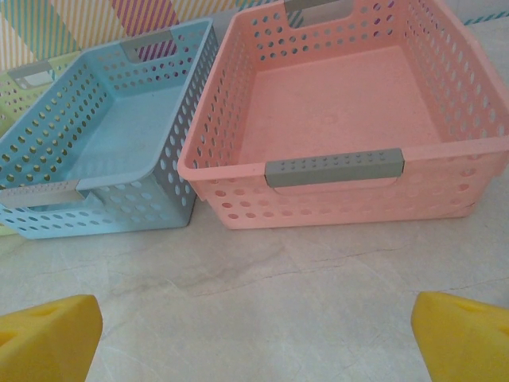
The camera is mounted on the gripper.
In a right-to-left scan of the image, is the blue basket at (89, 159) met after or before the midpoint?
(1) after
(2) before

1

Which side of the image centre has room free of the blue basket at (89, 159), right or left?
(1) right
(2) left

1

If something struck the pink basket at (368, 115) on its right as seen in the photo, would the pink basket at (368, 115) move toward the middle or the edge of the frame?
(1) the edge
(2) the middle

2

